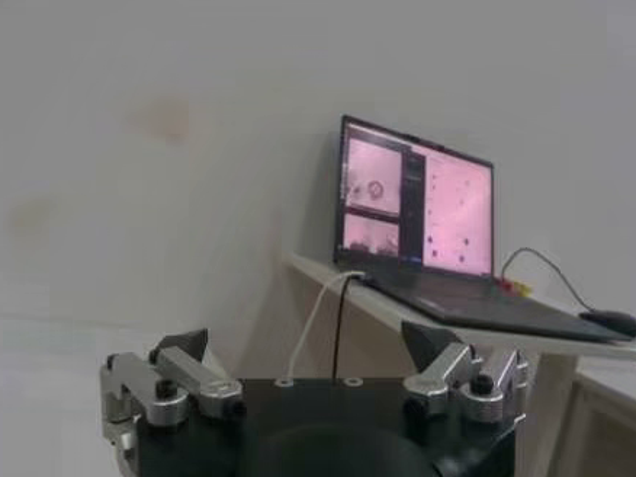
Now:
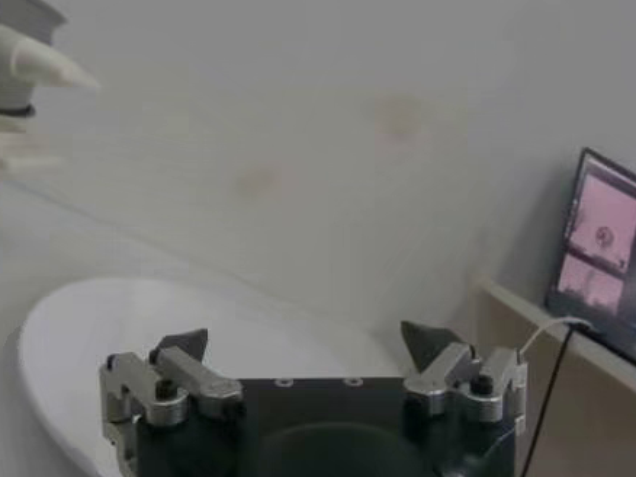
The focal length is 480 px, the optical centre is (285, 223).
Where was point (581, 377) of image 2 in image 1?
[356, 322]
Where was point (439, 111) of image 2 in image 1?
[204, 107]
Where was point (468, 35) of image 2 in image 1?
[213, 31]
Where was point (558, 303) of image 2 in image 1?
[345, 259]
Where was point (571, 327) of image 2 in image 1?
[347, 280]
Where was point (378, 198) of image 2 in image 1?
[166, 202]
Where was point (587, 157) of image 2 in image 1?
[347, 123]
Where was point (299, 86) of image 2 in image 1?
[52, 109]
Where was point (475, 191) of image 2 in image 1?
[258, 174]
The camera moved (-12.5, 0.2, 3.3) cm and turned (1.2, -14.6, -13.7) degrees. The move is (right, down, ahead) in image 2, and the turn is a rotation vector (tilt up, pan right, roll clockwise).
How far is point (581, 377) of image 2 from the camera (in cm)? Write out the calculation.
In image 1: (356, 322)
Lens distortion: small
Without the rotation = (356, 322) rotated by (-1.2, 14.6, 13.7) degrees = (459, 370)
Shift in x = 459 - 581 = -122 px
Pixels from centre = 459 - 285 = 174 px
Depth = (focal length * move right - pixels from centre * move ahead) / shift = (480 * (-12.5) - 174 * 3.3) / (-122) = (-6000 - 574.2) / (-122) = -6574.2 / (-122) = 53.9 cm
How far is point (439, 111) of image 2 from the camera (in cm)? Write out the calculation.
In image 1: (204, 107)
Lens distortion: small
Without the rotation = (204, 107) rotated by (-1.2, 14.6, 13.7) degrees = (354, 117)
Shift in x = 354 - 439 = -85 px
Pixels from centre = 354 - 285 = 69 px
Depth = (focal length * move right - pixels from centre * move ahead) / shift = (480 * (-12.5) - 69 * 3.3) / (-85) = (-6000 - 227.7) / (-85) = -6227.7 / (-85) = 73.3 cm
